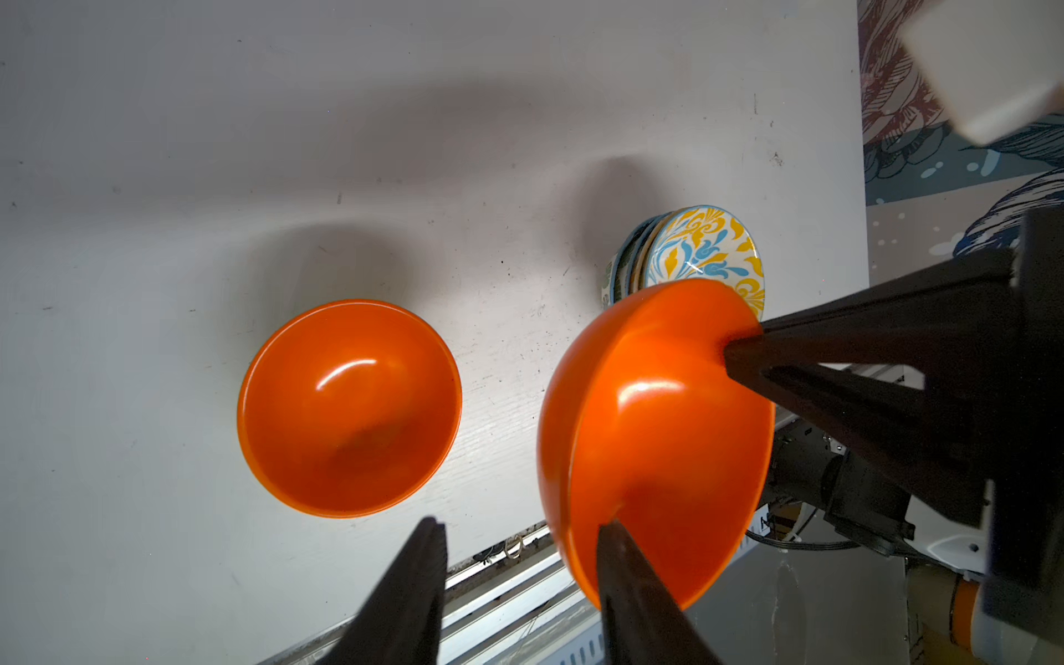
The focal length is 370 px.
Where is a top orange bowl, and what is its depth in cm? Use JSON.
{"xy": [349, 409], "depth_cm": 24.7}
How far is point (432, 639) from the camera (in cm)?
8.3
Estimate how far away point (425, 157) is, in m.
0.28
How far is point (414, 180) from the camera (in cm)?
28.0
